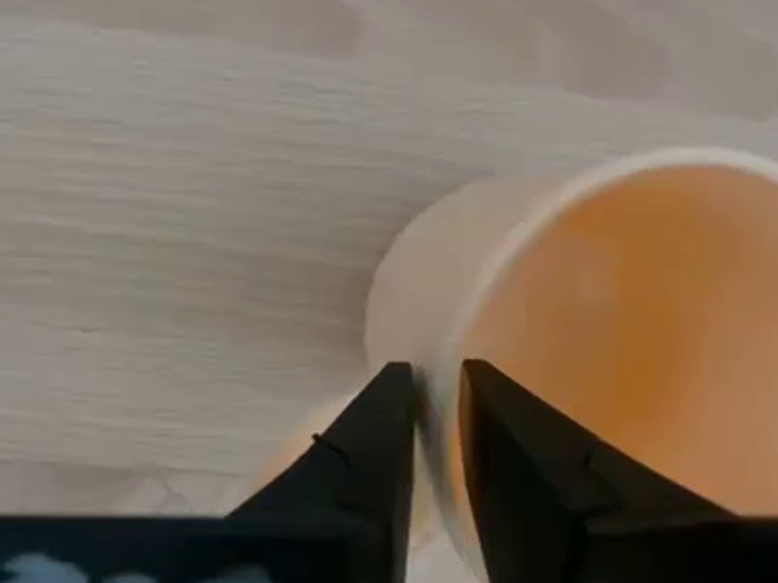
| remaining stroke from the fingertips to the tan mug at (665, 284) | 5.1 centimeters |
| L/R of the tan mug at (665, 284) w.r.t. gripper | right |
